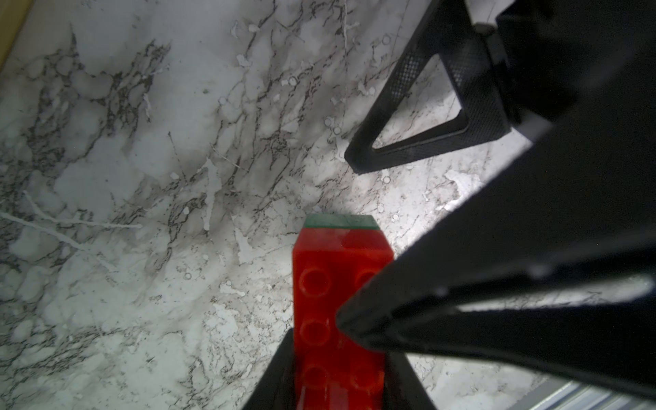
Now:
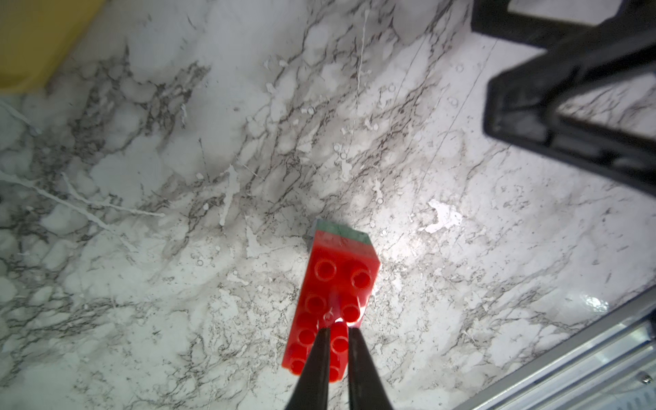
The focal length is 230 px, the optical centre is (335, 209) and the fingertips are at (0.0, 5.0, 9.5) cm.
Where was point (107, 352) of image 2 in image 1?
[101, 385]
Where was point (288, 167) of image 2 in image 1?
[274, 153]
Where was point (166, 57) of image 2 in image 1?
[118, 40]
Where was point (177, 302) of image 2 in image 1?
[168, 323]
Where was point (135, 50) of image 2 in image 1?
[82, 37]
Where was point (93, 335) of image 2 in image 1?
[83, 369]
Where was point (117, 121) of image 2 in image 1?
[75, 124]
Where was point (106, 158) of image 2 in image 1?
[69, 168]
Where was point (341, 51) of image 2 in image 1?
[320, 3]
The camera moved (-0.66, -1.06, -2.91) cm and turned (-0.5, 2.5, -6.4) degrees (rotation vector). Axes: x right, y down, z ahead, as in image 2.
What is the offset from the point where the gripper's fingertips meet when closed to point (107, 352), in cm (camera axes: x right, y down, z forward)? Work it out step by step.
Same point in image 1: (101, 385)
Lens distortion: small
Corrected for the turn = (101, 385) rotated by (0.5, -2.5, 6.4) degrees = (62, 362)
Disparity in x = 62 - 107 = -45 px
Pixels from centre = 62 - 335 = -273 px
Depth = (focal length · move right - pixels from centre · move ahead) / disparity = (230 · (-0.66) - (-273) · (-2.91)) / (-45) = (-151.8 - 794.43) / (-45) = -946.23 / (-45) = 21.0 cm
Right of the camera ≈ -20.9 cm
Down from the camera ≈ 12.2 cm
Offset = (right, down, depth) - fingertips = (-20.9, 12.2, 21.0) - (0.0, 5.0, 9.5) = (-20.9, 7.2, 11.5) cm
Between the fingers? no
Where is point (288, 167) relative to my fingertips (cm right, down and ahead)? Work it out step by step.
Same point in image 1: (274, 153)
Lens distortion: small
Corrected for the turn = (274, 153) rotated by (0.5, -2.5, 6.4) degrees = (270, 143)
Disparity in y = 143 - 167 = -24 px
Pixels from centre = 143 - 209 = -66 px
Depth = (focal length · move down - pixels from centre · move ahead) / disparity = (230 · (-1.06) - (-66) · (-2.91)) / (-24) = (-243.8 - 192.06) / (-24) = -435.86 / (-24) = 18.2 cm
Right of the camera ≈ -3.7 cm
Down from the camera ≈ -3.1 cm
Offset = (right, down, depth) - fingertips = (-3.7, -3.1, 18.2) - (0.0, 5.0, 9.5) = (-3.7, -8.1, 8.7) cm
Between the fingers? no
